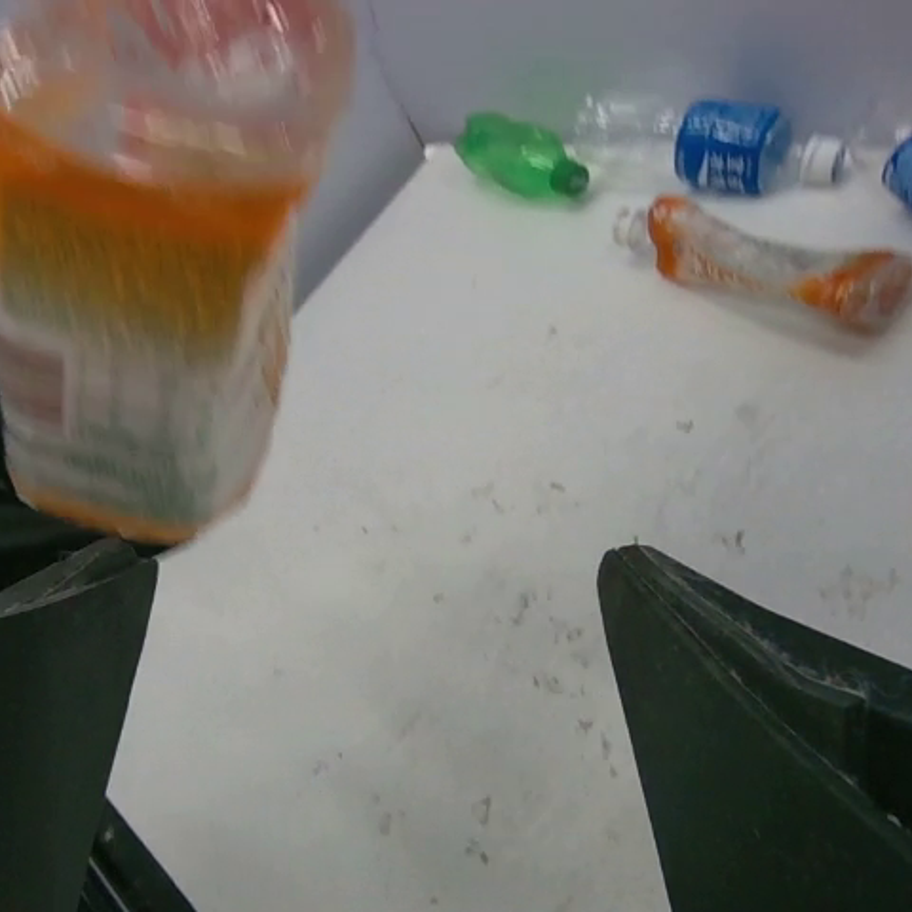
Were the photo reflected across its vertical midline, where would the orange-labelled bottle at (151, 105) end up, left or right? Right.
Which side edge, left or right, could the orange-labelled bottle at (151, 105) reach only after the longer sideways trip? Right.
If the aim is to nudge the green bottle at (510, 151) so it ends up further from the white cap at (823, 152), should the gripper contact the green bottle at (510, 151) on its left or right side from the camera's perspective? Right.
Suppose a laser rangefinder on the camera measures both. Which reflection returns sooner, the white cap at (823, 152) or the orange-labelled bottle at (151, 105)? The orange-labelled bottle.
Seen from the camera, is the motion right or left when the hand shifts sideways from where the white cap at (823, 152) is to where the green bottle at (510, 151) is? Left.
